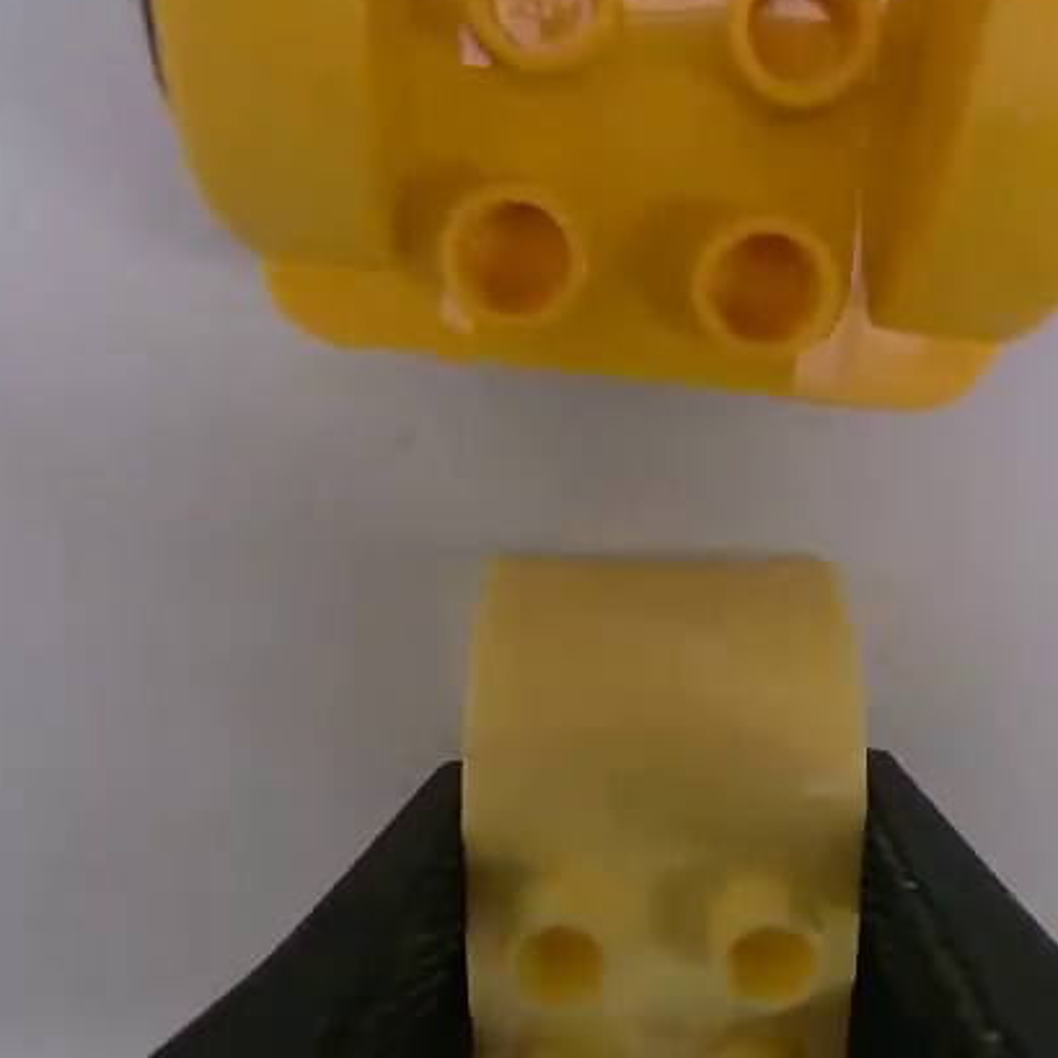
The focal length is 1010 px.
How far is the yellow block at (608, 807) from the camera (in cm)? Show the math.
Actual span: about 3.1 cm
Edge pixels: (461, 807), (865, 807)
Span in pixels = 865 - 461 = 404 px
Distance from the camera = focal length * actual span / span in pixels = 1010 * 3.1 / 404 = 7.8 cm
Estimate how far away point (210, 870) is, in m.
0.10
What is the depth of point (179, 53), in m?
0.05
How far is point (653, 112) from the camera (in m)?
0.06
